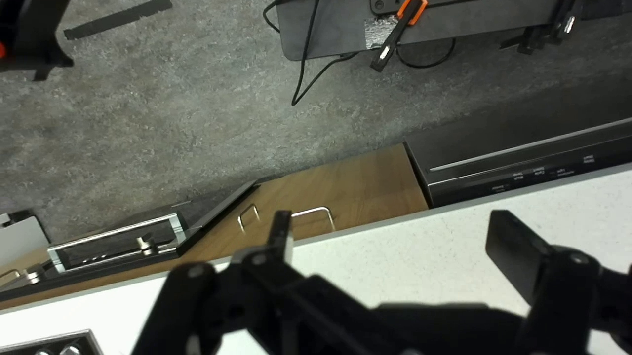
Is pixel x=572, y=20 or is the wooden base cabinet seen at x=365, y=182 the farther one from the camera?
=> the wooden base cabinet seen at x=365, y=182
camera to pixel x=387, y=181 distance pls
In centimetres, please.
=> 84.4 centimetres
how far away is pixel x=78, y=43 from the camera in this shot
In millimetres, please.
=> 1508 millimetres
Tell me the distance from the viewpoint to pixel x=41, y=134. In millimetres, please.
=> 1662 millimetres
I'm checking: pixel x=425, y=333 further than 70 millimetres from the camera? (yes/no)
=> yes
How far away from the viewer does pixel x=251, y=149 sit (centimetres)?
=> 150.1 centimetres
